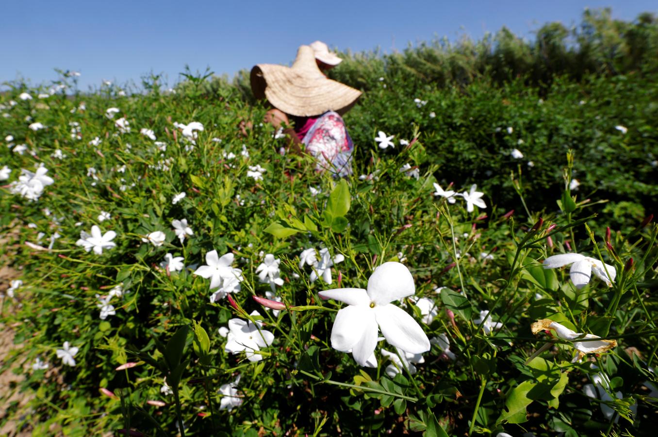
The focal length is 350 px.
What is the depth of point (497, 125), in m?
2.167
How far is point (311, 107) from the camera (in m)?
1.552
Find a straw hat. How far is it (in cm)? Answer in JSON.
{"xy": [301, 87], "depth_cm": 159.2}
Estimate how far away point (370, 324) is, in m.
0.357
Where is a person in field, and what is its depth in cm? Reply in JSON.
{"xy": [308, 106], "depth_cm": 155.7}
